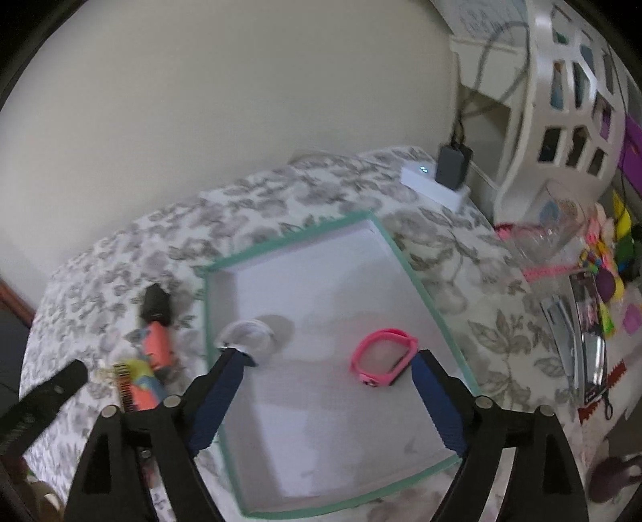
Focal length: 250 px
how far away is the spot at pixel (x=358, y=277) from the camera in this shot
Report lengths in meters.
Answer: 0.279 m
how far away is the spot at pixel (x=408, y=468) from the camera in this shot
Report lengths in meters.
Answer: 0.160 m
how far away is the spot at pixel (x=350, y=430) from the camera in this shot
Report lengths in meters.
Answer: 0.189 m
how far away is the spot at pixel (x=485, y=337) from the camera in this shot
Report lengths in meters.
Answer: 0.216 m
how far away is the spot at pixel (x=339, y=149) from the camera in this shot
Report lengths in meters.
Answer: 0.468 m
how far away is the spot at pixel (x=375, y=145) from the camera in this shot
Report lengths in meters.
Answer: 0.469 m
